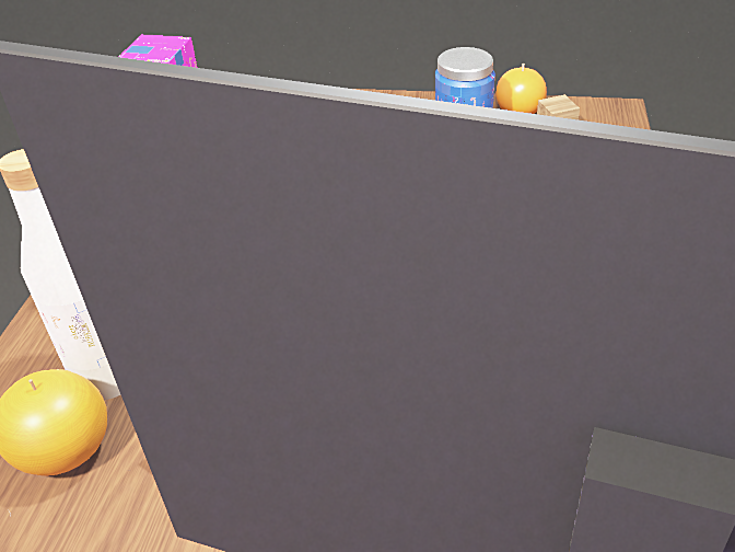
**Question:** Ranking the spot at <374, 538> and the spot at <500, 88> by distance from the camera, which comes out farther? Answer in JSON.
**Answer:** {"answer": "spot at <500, 88>"}

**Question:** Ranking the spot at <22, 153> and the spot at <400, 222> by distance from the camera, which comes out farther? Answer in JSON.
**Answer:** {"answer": "spot at <22, 153>"}

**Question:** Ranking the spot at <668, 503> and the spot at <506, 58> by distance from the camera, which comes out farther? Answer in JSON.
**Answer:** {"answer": "spot at <506, 58>"}

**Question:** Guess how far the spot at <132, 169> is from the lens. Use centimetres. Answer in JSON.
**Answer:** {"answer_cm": 31.0}

